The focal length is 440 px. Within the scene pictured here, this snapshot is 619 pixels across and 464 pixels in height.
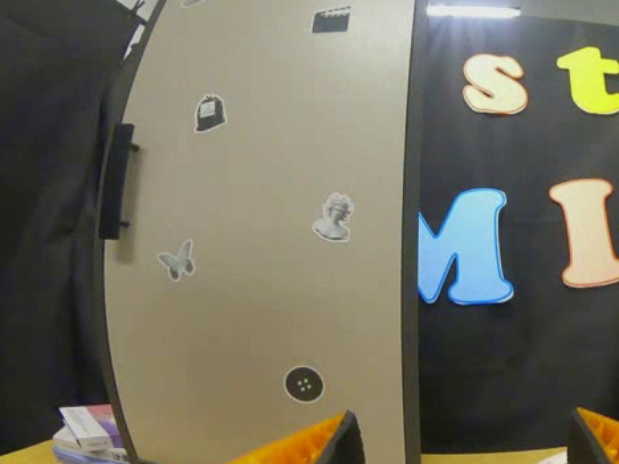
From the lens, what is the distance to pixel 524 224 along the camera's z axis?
896 millimetres

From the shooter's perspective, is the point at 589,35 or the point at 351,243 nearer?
the point at 351,243

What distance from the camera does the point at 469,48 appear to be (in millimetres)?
1041

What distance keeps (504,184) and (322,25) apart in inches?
27.00

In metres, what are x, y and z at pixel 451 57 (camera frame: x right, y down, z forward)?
(0.365, -0.564, 1.053)

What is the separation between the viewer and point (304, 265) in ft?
1.396

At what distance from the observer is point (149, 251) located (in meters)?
0.480

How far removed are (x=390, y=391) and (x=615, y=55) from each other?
1178mm

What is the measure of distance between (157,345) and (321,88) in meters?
0.379

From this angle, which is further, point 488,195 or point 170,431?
point 488,195

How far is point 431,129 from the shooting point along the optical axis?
3.370 feet

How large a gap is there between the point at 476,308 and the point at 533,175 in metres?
0.396

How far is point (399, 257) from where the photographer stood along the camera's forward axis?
39.9 cm

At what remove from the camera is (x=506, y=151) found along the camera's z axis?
945 mm

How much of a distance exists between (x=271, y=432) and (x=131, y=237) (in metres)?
0.295

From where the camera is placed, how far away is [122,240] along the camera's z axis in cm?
49.3

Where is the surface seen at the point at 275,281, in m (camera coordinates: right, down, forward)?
(-0.037, 0.056, 0.433)

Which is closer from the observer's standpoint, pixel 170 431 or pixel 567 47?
pixel 170 431

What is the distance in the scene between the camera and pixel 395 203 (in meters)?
0.405

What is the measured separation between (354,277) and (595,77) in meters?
1.005

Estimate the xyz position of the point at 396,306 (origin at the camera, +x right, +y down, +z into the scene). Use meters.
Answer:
(0.082, 0.082, 0.397)
